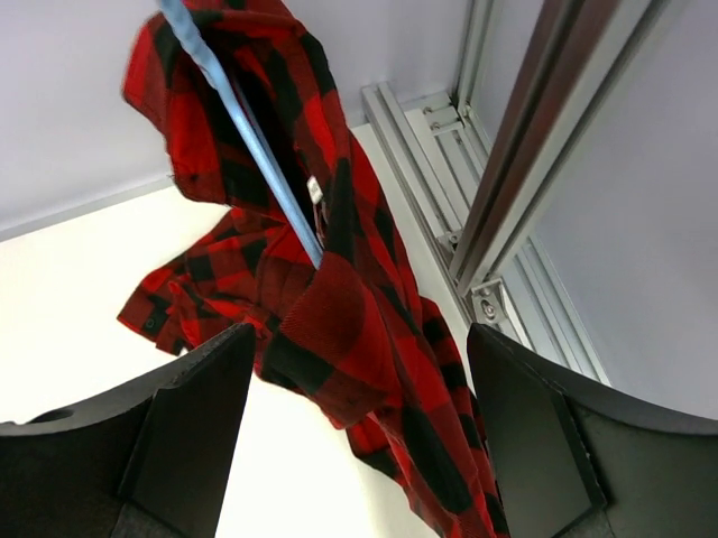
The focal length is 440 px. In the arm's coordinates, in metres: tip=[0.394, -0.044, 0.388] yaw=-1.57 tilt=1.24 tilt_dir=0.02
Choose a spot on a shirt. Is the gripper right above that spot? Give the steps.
Shirt: at (350, 336)
Where the gripper would land: (358, 330)
Error right in the picture ≈ -0.002 m
Error up in the picture ≈ -0.003 m
Picture right, in the arm's axes = (cos(yaw), sin(yaw)) = (cos(-1.57), sin(-1.57)) = (0.001, -1.000)
Picture up, in the arm's axes = (-sin(yaw), cos(yaw)) = (1.000, 0.001)
Move = error right · picture right + error up · picture up = -0.002 · (0.001, -1.000) + (-0.003) · (1.000, 0.001) = (-0.003, 0.002) m
Goal = tip + move = (0.394, -0.044) + (-0.003, 0.002) = (0.391, -0.042) m
Length of the move = √((-0.003)² + 0.002²) = 0.004 m
Lined up (within 0.02 m)? 0.004 < 0.02, so yes
